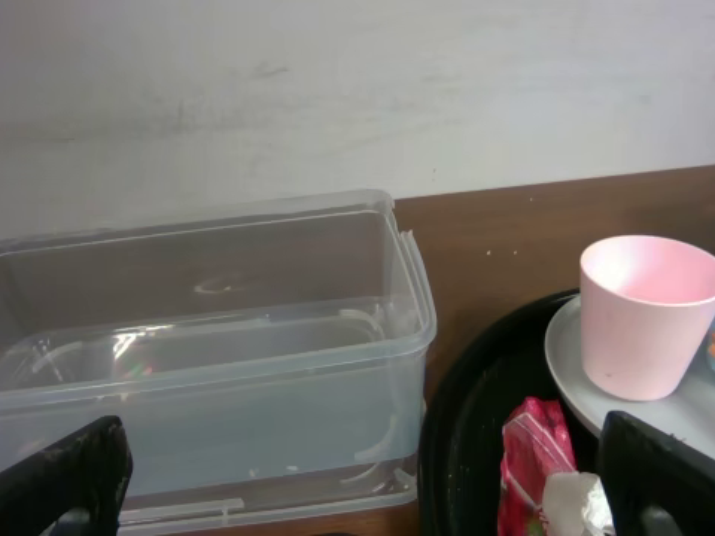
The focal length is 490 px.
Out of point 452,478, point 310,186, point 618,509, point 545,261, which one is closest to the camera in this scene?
point 618,509

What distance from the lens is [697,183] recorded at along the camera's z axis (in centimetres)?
59.5

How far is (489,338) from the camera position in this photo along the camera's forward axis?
346 mm

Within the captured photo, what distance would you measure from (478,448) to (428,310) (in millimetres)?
106

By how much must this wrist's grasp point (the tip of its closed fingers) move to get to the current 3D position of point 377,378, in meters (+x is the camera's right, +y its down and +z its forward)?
(0.009, 0.019, 0.136)

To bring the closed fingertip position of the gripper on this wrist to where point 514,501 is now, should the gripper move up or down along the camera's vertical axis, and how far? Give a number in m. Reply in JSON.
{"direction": "down", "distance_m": 0.085}

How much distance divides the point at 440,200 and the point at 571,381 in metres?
0.350

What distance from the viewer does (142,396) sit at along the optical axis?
0.218 metres

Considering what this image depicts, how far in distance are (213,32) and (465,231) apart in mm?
350

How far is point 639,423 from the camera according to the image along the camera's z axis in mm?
84

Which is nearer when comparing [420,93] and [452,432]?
[452,432]

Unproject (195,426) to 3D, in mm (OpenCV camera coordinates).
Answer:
(-80, 79, 242)

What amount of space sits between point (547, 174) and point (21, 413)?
61.1 centimetres

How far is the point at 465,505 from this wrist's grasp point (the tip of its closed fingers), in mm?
191

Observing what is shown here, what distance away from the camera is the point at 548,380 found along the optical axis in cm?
32.5

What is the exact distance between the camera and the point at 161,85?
547 mm

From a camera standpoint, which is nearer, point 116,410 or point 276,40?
point 116,410

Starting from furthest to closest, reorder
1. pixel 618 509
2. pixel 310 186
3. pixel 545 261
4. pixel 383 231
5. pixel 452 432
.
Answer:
pixel 310 186 > pixel 545 261 > pixel 383 231 > pixel 452 432 > pixel 618 509

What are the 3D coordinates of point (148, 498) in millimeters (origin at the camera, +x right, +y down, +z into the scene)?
(-118, 130, 273)

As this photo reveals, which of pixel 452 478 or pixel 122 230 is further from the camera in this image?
pixel 122 230

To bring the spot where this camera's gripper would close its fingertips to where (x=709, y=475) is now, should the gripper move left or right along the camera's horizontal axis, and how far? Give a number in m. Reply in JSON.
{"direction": "right", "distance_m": 0.048}

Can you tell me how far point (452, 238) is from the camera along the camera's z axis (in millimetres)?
527

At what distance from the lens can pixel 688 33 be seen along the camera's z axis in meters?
0.556

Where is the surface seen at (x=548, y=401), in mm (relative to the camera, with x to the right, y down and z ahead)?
(124, 86, 310)

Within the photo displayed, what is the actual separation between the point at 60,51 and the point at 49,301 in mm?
294

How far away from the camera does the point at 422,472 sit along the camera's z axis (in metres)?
0.253

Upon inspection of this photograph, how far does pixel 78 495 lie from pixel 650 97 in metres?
0.703
